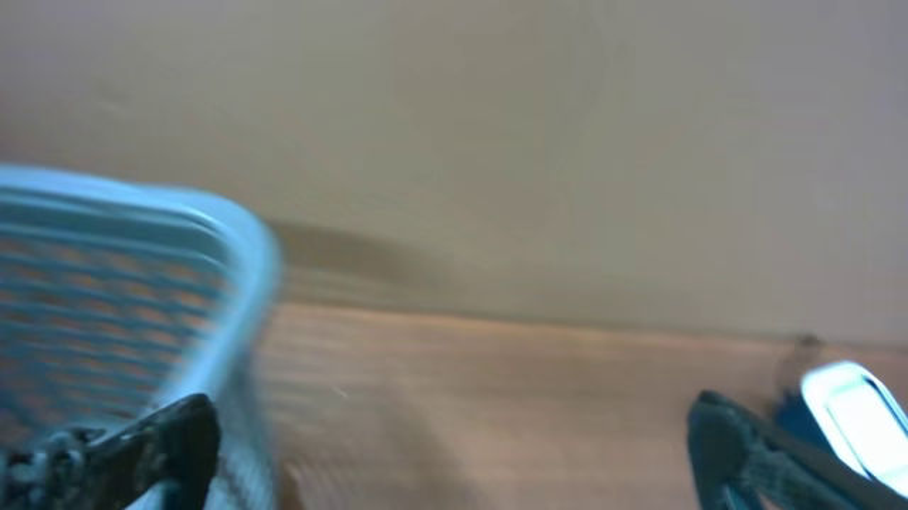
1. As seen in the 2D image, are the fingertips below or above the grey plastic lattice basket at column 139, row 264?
below
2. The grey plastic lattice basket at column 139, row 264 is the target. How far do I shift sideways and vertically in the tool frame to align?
7.6 inches to the left, then 2.2 inches down
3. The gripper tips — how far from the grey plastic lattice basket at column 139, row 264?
10.6 inches
